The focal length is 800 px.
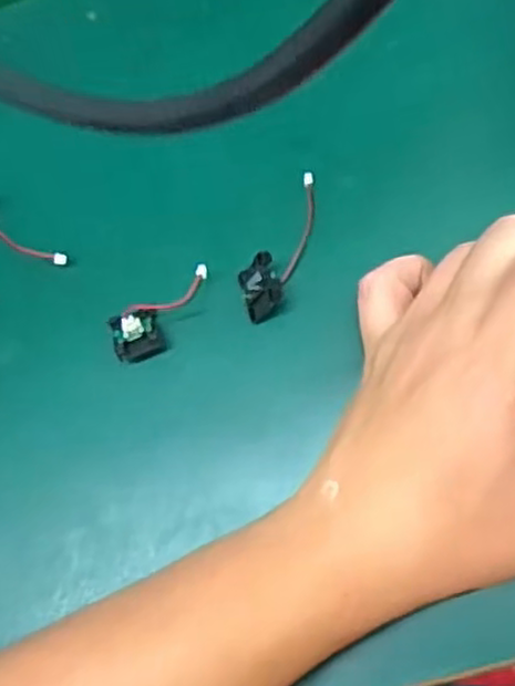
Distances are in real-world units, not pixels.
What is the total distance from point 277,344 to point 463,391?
106 millimetres

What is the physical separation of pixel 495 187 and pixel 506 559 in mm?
184

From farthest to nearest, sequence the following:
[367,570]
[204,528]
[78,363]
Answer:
[78,363]
[204,528]
[367,570]

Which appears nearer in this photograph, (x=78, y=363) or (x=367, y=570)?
(x=367, y=570)

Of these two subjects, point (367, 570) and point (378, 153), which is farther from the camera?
point (378, 153)

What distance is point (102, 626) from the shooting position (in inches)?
10.81

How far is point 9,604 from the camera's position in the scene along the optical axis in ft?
1.10

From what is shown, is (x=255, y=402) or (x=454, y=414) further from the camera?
(x=255, y=402)

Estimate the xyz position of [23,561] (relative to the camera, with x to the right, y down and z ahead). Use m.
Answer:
(-0.100, 0.094, 0.339)

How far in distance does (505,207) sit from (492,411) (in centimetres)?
15.4

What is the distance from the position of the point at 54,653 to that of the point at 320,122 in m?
0.24

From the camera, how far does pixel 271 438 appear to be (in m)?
0.34

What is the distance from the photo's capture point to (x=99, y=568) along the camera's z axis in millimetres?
332

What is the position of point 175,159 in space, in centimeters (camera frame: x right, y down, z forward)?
(-3.4, -7.6, 34.5)

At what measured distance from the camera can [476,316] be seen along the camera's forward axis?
0.873 ft

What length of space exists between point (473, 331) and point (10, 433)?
0.685 feet

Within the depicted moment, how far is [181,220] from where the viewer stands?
1.153 ft

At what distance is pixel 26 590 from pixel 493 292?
22.5cm

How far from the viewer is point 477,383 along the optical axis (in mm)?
257

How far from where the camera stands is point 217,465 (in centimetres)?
33.6

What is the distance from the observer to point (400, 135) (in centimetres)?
36.8

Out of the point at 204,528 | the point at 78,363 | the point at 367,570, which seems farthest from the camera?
the point at 78,363

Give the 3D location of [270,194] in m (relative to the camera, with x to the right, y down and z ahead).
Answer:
(0.006, -0.063, 0.351)
